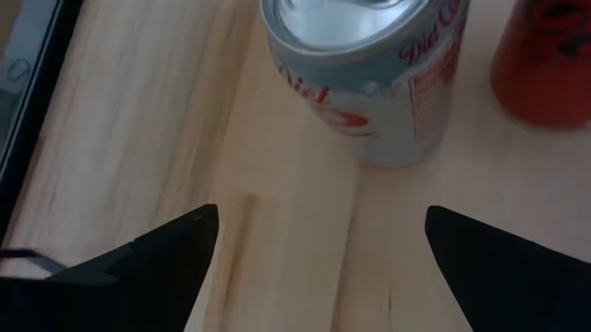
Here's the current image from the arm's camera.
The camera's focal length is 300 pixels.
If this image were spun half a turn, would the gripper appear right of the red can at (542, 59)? Yes.
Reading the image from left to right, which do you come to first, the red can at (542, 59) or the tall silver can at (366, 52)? The tall silver can.
